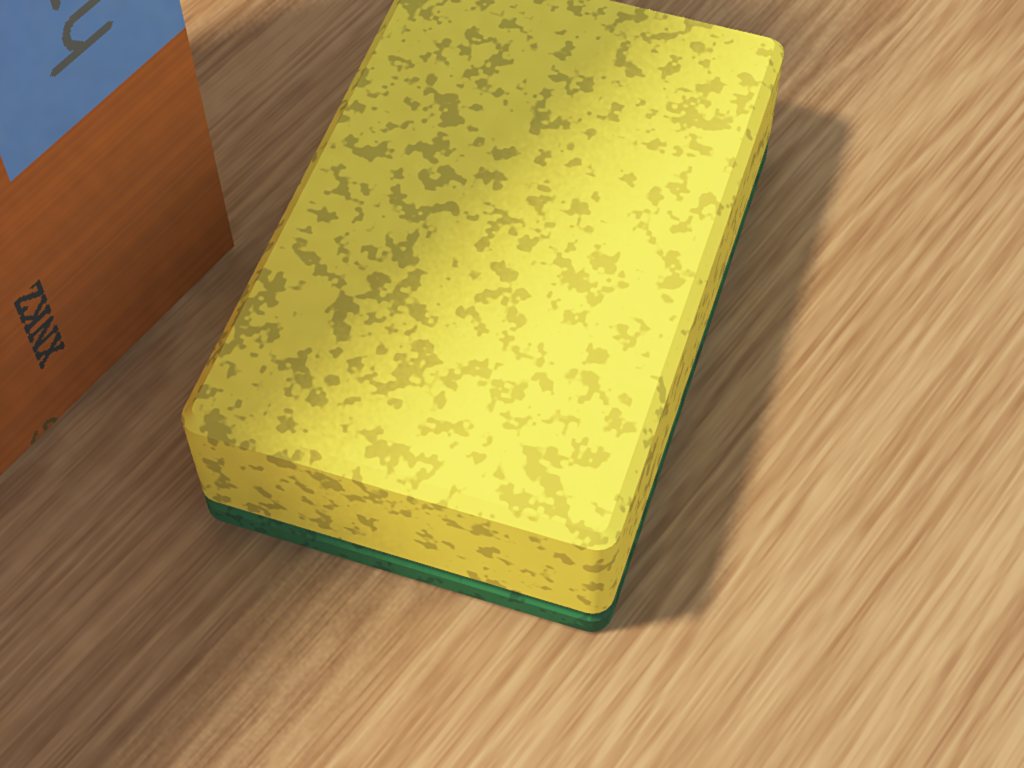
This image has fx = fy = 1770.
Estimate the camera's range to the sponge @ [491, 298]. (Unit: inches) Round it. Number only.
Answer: 12
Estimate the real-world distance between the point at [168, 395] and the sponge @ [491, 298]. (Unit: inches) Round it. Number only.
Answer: 3
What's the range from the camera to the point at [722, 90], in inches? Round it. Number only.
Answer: 13
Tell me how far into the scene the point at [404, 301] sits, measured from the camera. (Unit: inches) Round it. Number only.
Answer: 12
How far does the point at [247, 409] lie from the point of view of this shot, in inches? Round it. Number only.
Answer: 11
